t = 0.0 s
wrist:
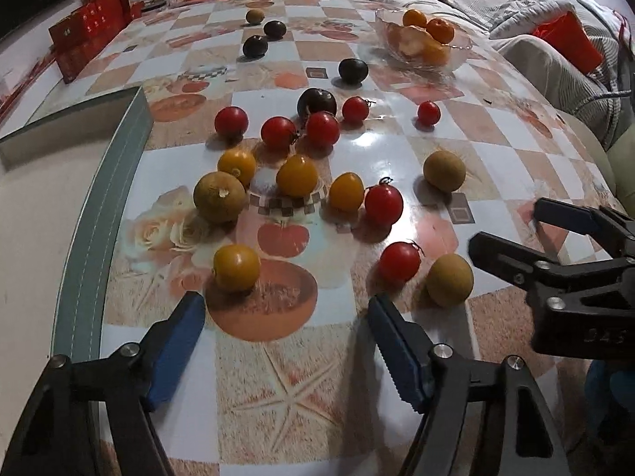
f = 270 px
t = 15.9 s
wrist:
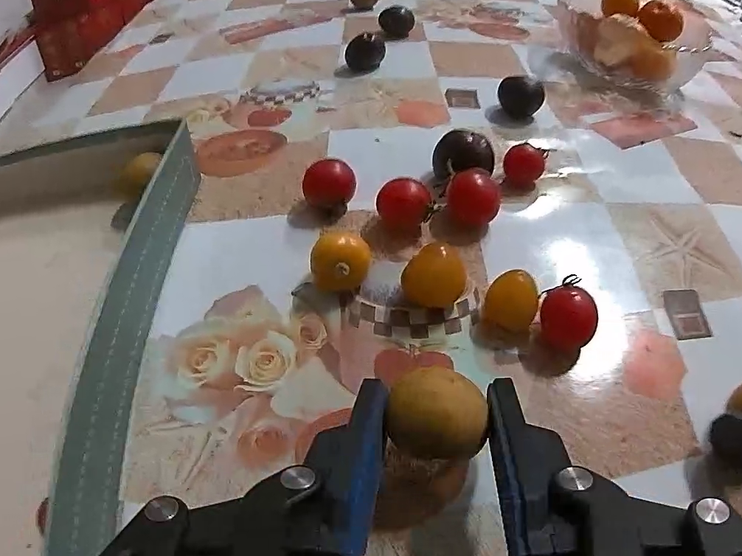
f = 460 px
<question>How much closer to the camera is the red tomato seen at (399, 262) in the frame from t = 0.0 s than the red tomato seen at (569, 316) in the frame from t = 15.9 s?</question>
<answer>3.0 cm</answer>
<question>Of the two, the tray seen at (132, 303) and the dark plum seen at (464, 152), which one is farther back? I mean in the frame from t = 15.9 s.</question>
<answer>The dark plum</answer>
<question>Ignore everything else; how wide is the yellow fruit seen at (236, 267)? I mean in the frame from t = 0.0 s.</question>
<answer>About 2.1 cm</answer>
